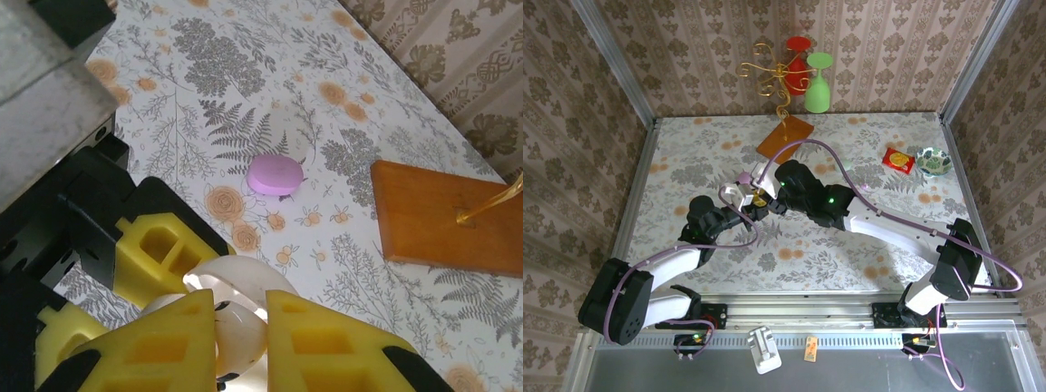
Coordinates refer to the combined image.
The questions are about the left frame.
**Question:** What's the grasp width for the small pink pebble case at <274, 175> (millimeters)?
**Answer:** Roughly 60mm.

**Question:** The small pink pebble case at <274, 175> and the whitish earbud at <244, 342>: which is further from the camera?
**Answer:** The more distant is the small pink pebble case.

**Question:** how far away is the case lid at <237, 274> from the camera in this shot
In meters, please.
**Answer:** Approximately 0.099m.

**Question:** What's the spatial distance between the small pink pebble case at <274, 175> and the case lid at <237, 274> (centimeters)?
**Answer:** Around 27.6cm.

